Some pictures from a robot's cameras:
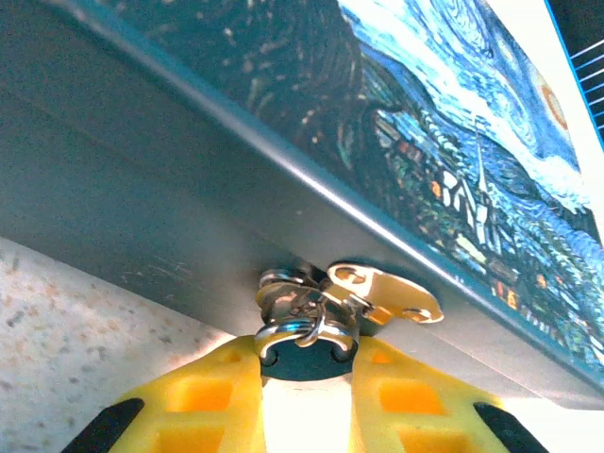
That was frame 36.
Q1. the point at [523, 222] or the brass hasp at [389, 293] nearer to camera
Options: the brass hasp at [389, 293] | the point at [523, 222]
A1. the brass hasp at [389, 293]

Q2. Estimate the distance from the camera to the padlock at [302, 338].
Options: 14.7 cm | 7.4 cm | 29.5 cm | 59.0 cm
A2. 7.4 cm

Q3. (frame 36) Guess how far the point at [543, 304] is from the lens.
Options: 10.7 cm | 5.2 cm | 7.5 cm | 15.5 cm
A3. 7.5 cm

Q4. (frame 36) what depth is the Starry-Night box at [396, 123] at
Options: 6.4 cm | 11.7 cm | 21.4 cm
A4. 6.4 cm

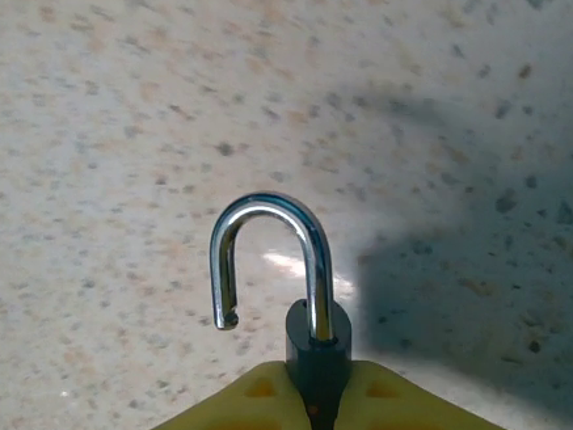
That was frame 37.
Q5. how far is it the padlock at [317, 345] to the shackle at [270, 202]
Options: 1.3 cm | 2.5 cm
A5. 2.5 cm

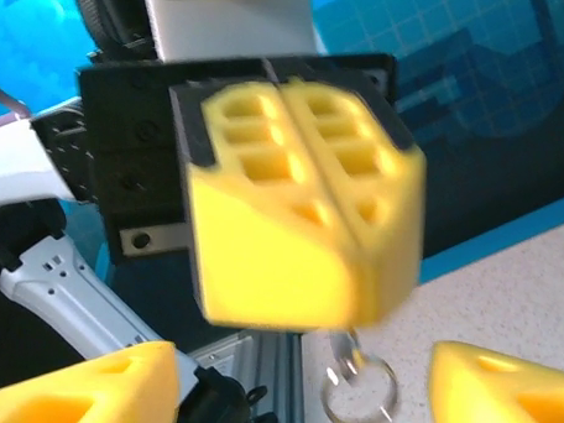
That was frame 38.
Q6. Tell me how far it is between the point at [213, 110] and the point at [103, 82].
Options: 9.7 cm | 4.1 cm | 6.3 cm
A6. 4.1 cm

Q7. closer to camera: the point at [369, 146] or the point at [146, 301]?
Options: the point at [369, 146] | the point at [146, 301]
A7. the point at [369, 146]

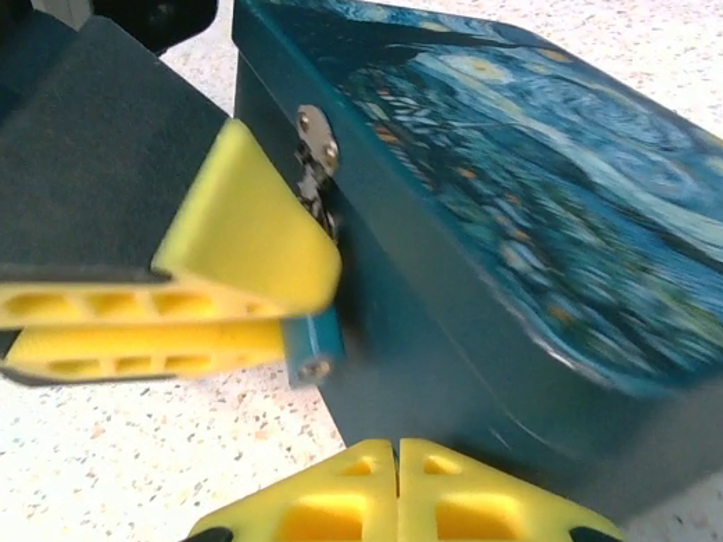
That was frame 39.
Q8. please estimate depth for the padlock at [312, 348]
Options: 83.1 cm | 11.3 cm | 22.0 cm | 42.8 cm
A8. 11.3 cm

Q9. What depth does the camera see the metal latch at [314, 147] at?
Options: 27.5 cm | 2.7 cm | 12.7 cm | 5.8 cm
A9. 12.7 cm

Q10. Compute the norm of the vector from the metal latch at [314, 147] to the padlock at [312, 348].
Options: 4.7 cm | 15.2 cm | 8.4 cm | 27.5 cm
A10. 4.7 cm

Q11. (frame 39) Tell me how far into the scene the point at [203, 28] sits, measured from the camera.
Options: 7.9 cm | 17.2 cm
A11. 17.2 cm

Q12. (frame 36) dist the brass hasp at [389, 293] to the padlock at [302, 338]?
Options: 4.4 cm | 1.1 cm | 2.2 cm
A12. 2.2 cm

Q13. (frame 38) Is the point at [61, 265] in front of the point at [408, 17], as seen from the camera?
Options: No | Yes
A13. Yes

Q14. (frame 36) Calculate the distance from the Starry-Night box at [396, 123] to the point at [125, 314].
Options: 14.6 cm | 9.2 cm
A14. 9.2 cm

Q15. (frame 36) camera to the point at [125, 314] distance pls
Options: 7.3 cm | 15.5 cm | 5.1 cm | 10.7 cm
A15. 10.7 cm

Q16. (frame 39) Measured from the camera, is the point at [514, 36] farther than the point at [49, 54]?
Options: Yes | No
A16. Yes

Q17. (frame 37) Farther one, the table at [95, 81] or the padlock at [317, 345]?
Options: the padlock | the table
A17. the table

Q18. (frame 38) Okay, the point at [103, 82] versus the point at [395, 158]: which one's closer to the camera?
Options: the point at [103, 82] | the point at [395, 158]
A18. the point at [395, 158]

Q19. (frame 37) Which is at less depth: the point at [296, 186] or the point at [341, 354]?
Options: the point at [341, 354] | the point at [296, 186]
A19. the point at [341, 354]

